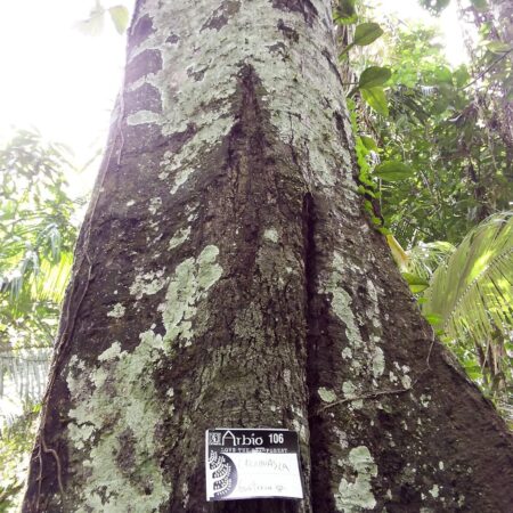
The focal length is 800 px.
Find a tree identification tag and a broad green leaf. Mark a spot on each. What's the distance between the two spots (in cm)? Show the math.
Tree identification tag: at (252, 464), depth ~ 94.5 cm
Broad green leaf: at (392, 171), depth ~ 155.6 cm
Difference in the image plane ~ 49.2 cm
Depth difference = 155.6 - 94.5 = 61.1 cm
Total distance = sqrt(difference in the image plane**2 + depth difference**2) = sqrt(49.2**2 + 61.1**2) = 78.4 cm
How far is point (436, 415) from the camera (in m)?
1.10
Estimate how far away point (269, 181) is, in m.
1.25
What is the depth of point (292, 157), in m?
1.30
